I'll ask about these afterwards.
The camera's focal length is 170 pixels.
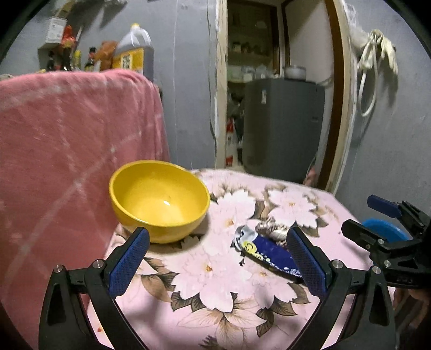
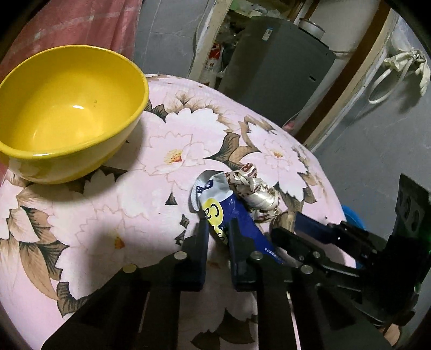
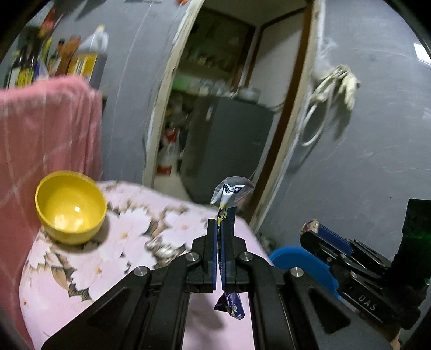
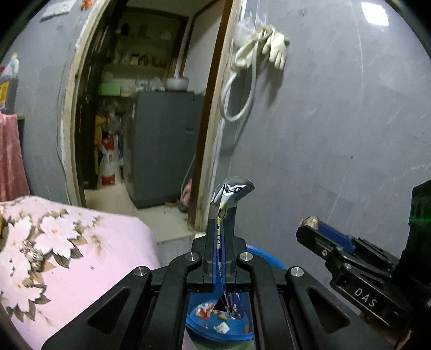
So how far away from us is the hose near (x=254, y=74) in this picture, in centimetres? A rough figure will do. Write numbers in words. Sixty-two centimetres.
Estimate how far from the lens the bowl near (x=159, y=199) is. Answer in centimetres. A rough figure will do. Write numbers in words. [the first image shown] Twenty-seven centimetres.
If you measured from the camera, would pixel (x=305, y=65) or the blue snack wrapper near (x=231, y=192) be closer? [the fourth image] The blue snack wrapper near (x=231, y=192).
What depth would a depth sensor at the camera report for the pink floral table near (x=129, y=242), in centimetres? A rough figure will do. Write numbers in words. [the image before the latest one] Twenty-five centimetres.
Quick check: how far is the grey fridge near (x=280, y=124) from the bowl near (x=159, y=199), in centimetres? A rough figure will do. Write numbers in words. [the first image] Ninety-eight centimetres.
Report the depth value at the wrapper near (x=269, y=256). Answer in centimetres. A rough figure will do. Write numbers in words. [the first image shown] Nineteen centimetres.
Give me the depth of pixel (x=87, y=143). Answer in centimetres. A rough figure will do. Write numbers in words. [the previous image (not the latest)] Thirty-six centimetres.
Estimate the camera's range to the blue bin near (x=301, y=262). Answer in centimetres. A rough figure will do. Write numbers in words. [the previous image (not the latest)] Forty-seven centimetres.
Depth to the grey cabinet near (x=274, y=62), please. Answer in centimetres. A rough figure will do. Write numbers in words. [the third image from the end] Seventy-two centimetres.
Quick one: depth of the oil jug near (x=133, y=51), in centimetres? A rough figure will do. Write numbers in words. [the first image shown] Thirty-three centimetres.
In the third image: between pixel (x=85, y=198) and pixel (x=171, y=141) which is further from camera Pixel (x=171, y=141).
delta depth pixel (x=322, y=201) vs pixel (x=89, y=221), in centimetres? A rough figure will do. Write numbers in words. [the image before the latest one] Fifty-one centimetres.
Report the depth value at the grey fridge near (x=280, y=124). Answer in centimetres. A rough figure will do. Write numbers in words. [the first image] Ninety-nine centimetres.
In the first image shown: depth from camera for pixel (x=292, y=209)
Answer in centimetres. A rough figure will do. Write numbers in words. Twenty-seven centimetres.
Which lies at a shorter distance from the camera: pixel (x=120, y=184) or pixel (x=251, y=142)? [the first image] Pixel (x=120, y=184).
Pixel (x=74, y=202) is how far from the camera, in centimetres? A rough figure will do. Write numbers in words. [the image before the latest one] Twenty-three centimetres.
